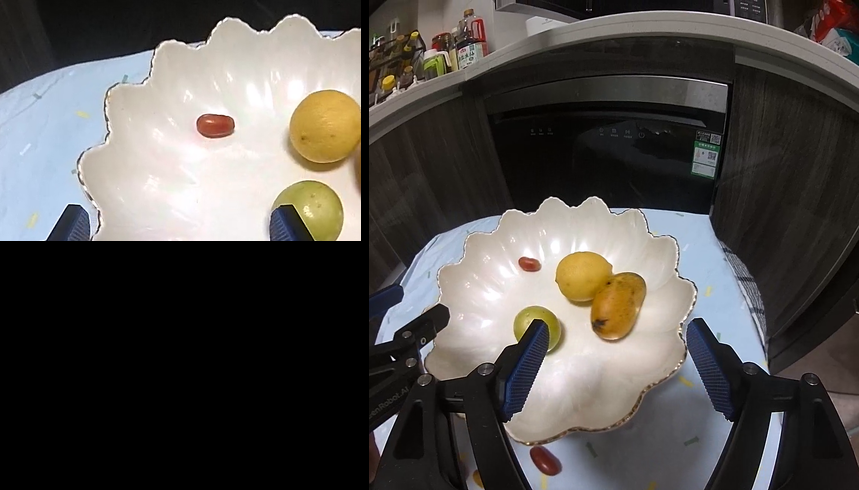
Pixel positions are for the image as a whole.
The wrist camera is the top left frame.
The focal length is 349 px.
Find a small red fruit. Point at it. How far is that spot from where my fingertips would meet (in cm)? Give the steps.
Where the fingertips would meet: at (178, 213), depth: about 13.1 cm
Small red fruit: at (215, 125), depth: about 27.5 cm
Forward = object depth - fingertip depth = 27.5 - 13.1 = 14.4 cm
Right of the fingertips: about 3.0 cm
Down from the fingertips: about -3.2 cm
Total distance = sqrt(forward^2 + right^2 + down^2) = sqrt(14.4^2 + 3.0^2 + (-3.2)^2) = 15.1 cm
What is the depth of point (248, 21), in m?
0.50
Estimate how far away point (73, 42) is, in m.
0.63
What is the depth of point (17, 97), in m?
0.35
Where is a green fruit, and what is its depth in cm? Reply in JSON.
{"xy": [316, 207], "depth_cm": 18.8}
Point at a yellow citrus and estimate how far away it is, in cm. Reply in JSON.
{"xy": [324, 125], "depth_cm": 22.0}
